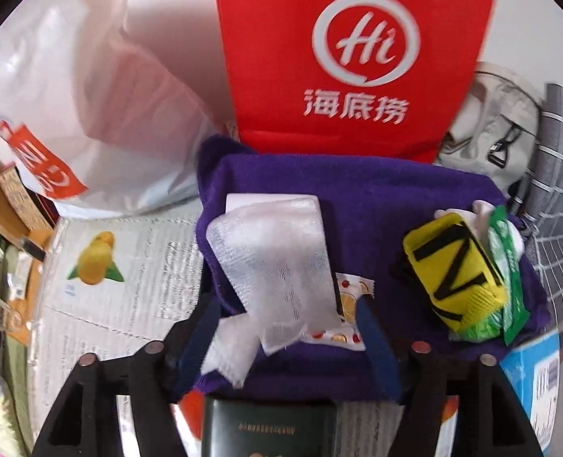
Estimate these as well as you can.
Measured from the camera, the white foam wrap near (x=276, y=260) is 18.9 centimetres away.
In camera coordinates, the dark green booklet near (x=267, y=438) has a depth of 9.9 centimetres.
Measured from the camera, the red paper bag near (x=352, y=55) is 15.6 centimetres away.
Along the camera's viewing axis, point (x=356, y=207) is 24.5 centimetres out.
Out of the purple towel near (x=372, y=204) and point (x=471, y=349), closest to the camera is point (x=471, y=349).
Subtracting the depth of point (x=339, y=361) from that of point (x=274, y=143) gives 7.7 centimetres.
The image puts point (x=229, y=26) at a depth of 14.0 centimetres.
